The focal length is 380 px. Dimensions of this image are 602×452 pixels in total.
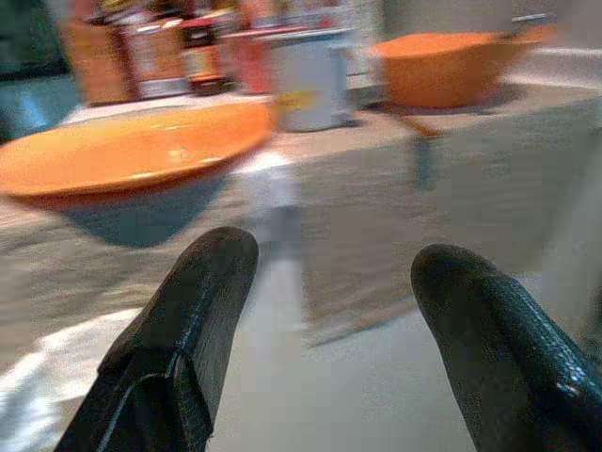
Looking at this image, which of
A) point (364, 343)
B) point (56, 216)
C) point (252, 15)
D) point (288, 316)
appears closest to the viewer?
point (56, 216)

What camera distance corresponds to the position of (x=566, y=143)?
1.275 ft

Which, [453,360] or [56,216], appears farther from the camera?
[56,216]

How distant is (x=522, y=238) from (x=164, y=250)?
1.300 ft

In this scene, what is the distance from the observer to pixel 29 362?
10.32 inches

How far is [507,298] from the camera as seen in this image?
0.226ft

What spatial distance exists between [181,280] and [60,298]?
0.798ft

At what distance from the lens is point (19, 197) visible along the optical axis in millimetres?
257

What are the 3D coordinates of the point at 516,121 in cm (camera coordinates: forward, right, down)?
(35.3, 19.9, -9.6)

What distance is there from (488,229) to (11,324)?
1.412ft

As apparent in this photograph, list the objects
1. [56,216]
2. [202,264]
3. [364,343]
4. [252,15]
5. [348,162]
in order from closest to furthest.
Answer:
[202,264] < [56,216] < [348,162] < [364,343] < [252,15]

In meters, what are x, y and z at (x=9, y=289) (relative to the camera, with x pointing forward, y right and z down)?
(0.248, -0.192, 0.042)

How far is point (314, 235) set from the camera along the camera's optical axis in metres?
0.33

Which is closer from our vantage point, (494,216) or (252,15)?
(494,216)

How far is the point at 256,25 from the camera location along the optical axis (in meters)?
0.54

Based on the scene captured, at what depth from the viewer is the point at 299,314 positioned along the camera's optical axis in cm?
38.2

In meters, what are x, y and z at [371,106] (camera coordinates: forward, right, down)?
(0.398, 0.070, -0.124)

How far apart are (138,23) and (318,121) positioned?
413mm

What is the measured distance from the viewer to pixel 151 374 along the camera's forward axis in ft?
0.18

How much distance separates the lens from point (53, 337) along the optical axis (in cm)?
27.0

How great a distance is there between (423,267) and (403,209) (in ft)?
0.86

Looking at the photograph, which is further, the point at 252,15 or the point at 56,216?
the point at 252,15

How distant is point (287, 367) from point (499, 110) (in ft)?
1.11
